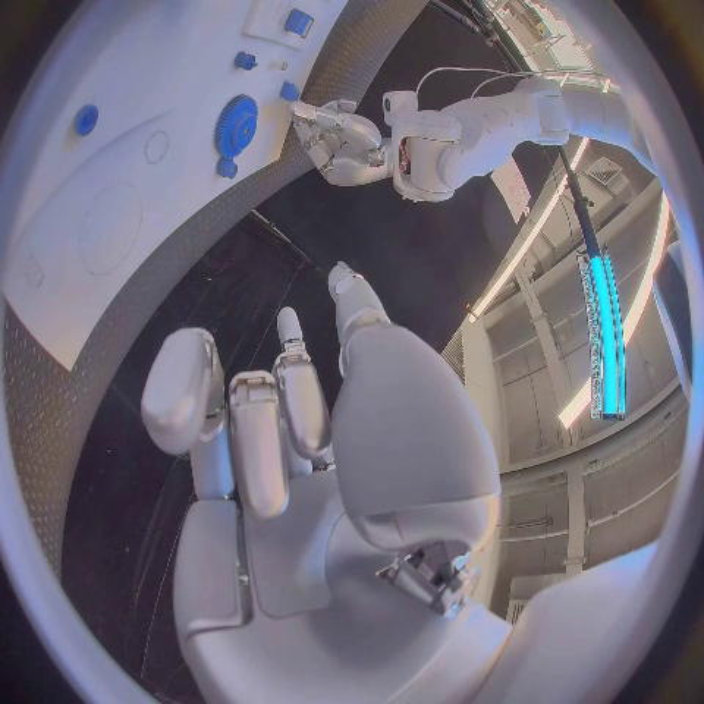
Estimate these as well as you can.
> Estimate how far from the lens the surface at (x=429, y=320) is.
About 1096 mm from the camera.
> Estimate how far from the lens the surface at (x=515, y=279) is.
About 2407 mm from the camera.
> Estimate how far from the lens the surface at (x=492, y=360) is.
About 2537 mm from the camera.
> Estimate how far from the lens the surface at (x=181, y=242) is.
About 180 mm from the camera.
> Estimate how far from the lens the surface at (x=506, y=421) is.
About 2184 mm from the camera.
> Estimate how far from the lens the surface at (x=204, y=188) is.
About 167 mm from the camera.
